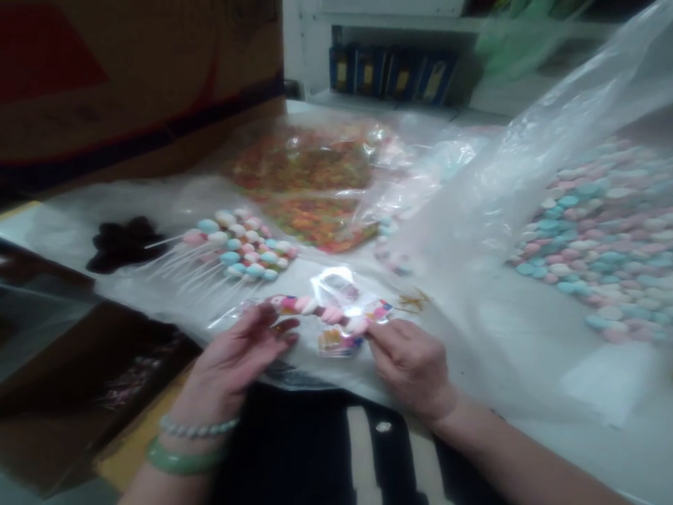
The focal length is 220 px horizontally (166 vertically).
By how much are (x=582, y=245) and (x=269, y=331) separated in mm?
570

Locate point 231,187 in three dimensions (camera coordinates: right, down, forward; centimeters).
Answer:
(-24.4, -19.9, 52.6)

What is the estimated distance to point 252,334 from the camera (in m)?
0.28

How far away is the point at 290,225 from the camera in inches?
18.51

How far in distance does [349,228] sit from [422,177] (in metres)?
0.20

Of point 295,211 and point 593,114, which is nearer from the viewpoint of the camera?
point 593,114

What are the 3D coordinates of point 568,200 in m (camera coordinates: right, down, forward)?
(0.409, -0.121, 0.388)

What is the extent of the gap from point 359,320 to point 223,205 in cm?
41.5

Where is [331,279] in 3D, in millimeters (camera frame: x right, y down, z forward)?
(-9, 66, 403)

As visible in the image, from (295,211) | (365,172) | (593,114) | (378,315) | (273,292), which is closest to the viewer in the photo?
(593,114)

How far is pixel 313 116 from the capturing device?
0.75 meters

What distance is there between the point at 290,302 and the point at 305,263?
0.555 ft

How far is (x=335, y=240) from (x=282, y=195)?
22.6cm

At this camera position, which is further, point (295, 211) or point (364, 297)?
point (295, 211)

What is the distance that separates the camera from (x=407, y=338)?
9.37 inches

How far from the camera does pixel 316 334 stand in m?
0.35

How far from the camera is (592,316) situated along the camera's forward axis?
1.194 feet

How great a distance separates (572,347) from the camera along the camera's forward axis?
0.34 metres

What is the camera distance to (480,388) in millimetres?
300

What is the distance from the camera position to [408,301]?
375mm

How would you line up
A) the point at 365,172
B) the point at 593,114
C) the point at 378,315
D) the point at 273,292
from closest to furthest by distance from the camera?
1. the point at 593,114
2. the point at 378,315
3. the point at 273,292
4. the point at 365,172

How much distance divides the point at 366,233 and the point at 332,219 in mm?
83
